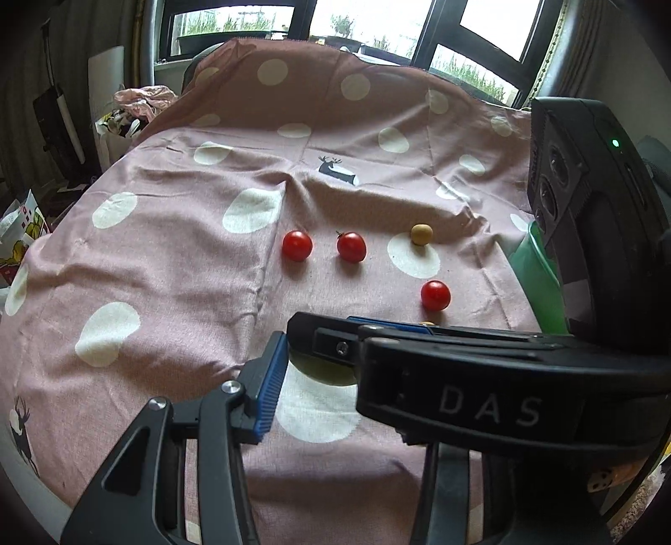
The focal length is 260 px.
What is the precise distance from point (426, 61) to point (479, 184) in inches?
34.85

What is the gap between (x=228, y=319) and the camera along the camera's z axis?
160 mm

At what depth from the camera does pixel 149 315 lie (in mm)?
166

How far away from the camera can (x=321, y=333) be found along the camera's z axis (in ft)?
0.305

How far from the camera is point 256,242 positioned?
0.204 meters

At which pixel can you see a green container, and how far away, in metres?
[539,289], 0.212 metres

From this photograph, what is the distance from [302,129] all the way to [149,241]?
0.370 meters

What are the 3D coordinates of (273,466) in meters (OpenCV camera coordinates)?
(-0.033, 0.100, 0.103)

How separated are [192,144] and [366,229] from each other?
0.324 m

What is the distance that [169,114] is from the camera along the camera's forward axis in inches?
15.18

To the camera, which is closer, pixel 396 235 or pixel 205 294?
pixel 205 294

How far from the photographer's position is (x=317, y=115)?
18.36 inches

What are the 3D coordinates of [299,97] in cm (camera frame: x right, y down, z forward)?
(-7.9, -37.7, 45.1)

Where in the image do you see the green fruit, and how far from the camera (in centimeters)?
[323,373], 10.4 centimeters

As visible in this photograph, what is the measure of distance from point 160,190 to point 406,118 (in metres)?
0.483

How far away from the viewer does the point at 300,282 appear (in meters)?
0.226

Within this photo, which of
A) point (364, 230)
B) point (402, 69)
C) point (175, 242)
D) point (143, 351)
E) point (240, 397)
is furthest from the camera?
point (402, 69)

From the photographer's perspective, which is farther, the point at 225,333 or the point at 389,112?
the point at 389,112

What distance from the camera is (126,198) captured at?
0.778 ft
